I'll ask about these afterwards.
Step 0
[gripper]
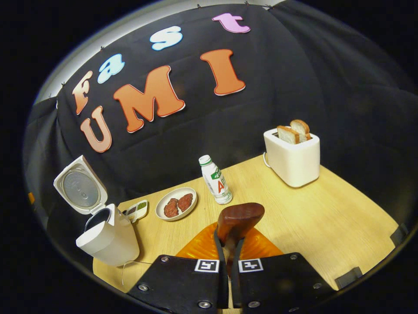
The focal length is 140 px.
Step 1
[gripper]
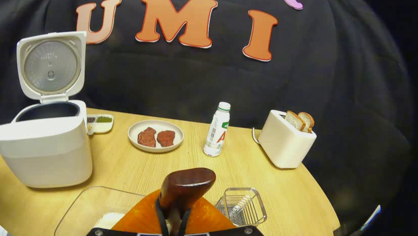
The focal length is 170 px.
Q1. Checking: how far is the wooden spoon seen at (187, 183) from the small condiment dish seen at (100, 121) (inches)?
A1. 25.7

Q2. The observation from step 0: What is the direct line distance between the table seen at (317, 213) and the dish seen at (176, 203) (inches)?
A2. 20.2

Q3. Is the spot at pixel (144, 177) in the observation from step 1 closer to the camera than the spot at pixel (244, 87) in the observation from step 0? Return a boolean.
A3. True

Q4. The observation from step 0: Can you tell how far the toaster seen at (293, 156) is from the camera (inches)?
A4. 12.5

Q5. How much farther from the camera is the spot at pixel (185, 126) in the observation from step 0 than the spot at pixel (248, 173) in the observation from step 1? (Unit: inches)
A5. 8.8

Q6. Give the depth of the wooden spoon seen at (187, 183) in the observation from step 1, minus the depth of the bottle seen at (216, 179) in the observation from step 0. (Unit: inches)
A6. -13.1

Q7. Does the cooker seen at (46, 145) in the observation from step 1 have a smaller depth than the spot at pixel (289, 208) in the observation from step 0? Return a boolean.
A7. True

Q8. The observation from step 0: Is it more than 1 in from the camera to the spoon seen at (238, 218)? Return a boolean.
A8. True

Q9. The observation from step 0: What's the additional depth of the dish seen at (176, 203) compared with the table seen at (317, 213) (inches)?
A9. 12.2

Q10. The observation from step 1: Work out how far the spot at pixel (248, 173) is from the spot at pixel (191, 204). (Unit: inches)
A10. 16.5

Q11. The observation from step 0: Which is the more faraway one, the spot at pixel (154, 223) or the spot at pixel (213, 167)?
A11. spot at pixel (154, 223)

